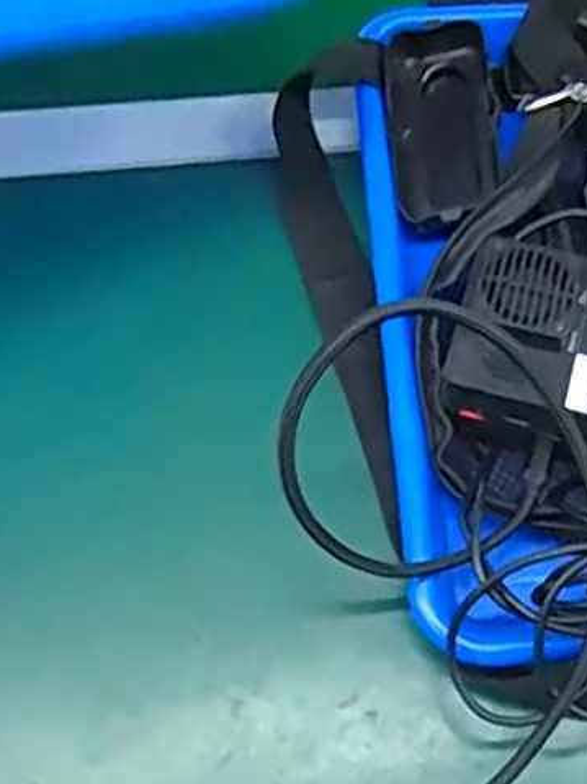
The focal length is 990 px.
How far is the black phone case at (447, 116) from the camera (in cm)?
48.6
